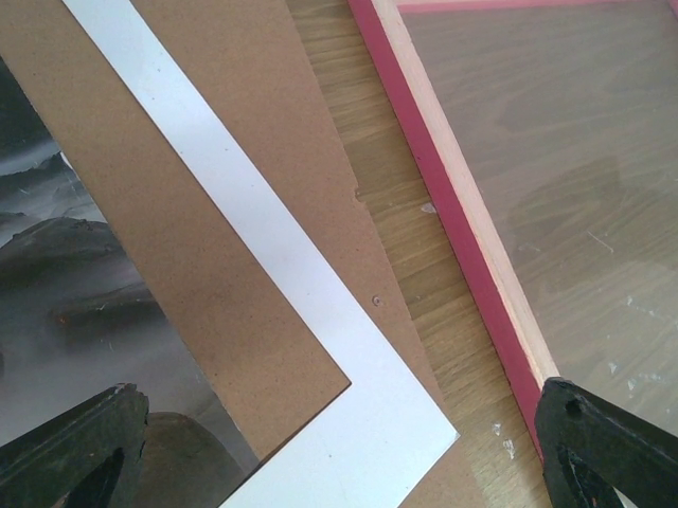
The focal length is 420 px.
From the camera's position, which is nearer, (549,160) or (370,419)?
(370,419)

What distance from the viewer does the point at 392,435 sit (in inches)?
7.00

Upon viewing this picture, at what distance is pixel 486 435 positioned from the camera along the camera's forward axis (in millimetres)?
196

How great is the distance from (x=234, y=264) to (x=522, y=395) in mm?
151

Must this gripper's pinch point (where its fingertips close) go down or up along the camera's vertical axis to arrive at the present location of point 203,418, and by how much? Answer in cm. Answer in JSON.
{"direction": "down", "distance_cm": 2.7}

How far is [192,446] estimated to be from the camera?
0.154m

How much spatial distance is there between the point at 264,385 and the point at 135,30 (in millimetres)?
172

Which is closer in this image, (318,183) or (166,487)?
(166,487)

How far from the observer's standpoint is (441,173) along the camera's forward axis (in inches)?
8.35

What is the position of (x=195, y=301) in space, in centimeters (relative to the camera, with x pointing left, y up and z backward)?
(5.8, -1.7, -16.9)

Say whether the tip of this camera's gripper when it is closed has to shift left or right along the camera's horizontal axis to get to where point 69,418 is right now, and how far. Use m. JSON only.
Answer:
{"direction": "left", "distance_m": 0.049}

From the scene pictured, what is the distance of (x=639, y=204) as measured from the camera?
0.907 ft

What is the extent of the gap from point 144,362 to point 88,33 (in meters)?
0.148

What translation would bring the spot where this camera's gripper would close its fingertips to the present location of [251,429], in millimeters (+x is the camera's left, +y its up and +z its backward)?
(34, -33, -67)

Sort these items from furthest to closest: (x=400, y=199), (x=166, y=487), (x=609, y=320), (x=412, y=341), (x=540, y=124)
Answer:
1. (x=540, y=124)
2. (x=609, y=320)
3. (x=400, y=199)
4. (x=412, y=341)
5. (x=166, y=487)

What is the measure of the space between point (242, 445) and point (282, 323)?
0.163 ft

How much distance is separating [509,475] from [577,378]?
0.067 meters

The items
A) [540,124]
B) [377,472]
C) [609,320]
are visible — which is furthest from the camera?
[540,124]

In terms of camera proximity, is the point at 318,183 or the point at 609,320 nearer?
the point at 318,183

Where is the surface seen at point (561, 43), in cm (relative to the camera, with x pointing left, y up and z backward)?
(-16.2, 15.5, -29.6)

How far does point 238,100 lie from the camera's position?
198mm

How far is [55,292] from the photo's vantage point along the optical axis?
154mm

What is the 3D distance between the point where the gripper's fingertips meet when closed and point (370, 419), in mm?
89

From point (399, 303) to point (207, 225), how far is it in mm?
94

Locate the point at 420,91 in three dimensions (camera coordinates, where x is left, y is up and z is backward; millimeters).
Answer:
(-43, 88, -218)

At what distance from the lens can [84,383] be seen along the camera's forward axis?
149 mm

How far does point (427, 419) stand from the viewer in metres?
0.184
